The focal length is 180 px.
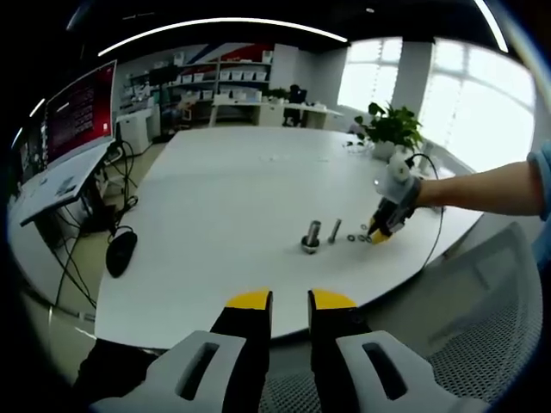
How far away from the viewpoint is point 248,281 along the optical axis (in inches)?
11.28

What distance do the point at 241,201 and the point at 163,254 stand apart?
23.5 centimetres

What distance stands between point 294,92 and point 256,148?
3190mm

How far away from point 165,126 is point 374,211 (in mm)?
4180

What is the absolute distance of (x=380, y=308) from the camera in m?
0.267

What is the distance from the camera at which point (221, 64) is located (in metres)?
3.508

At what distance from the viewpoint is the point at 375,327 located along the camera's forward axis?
0.237 meters

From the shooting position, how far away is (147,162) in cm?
215.5

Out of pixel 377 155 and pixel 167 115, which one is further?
pixel 167 115

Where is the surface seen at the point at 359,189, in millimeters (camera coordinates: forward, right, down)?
(599, 255, -70)

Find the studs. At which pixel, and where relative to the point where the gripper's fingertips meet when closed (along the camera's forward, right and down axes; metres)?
(312, 237), offset (0.213, 0.051, 0.001)

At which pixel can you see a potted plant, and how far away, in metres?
[392,129], 0.804 metres

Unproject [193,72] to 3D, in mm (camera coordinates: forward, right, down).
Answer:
(3357, -2482, -3658)

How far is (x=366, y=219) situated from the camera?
1.530 ft

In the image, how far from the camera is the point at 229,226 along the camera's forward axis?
0.383m

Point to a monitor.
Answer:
[82,112]

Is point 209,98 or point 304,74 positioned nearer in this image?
point 209,98

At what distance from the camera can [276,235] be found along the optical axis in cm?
38.3

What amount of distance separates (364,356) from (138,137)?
3.532m

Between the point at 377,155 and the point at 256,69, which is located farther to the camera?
the point at 256,69
